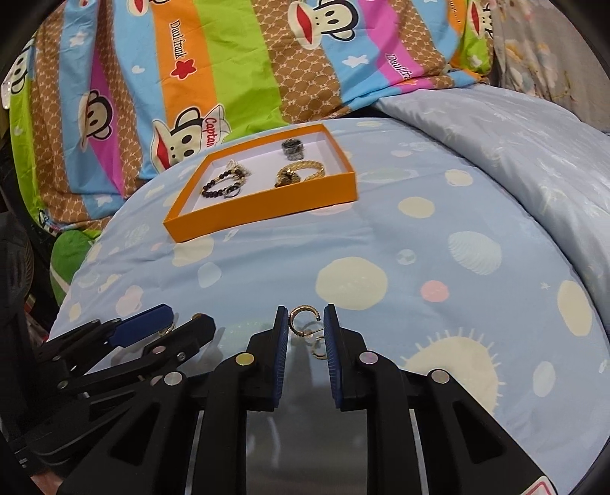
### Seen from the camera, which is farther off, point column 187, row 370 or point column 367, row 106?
Point column 367, row 106

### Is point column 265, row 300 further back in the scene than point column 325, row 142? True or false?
False

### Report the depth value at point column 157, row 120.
Approximately 41.2cm

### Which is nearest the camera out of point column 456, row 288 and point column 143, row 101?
Point column 456, row 288

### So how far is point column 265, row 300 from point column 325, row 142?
Approximately 29.3cm

